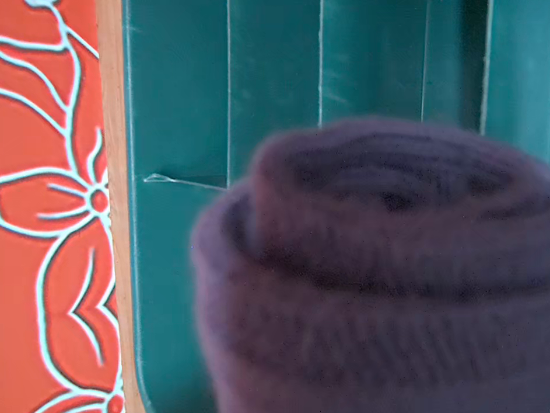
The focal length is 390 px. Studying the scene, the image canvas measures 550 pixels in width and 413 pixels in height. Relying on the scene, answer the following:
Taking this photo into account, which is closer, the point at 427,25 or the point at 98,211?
the point at 427,25

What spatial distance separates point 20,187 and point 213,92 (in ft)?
1.153

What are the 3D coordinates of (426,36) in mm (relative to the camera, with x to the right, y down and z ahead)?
(70, -75, 170)

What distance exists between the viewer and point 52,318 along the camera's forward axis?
0.520 meters

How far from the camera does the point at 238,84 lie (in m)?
0.181

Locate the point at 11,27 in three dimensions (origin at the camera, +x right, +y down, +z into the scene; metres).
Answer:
(-0.261, -0.176, 0.499)

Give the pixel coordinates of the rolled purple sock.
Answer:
[386,318]

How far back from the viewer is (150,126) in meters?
0.222

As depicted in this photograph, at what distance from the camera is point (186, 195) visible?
0.756 ft

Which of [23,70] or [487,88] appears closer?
[487,88]

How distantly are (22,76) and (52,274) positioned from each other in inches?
7.88

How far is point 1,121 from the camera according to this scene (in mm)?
495

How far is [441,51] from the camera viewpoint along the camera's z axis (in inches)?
6.47

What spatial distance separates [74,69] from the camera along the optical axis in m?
0.530

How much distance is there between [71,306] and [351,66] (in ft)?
1.577

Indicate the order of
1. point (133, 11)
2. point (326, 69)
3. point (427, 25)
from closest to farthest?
point (326, 69) → point (427, 25) → point (133, 11)

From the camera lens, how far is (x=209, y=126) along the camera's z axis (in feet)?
0.776

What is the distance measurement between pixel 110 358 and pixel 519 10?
0.564 metres
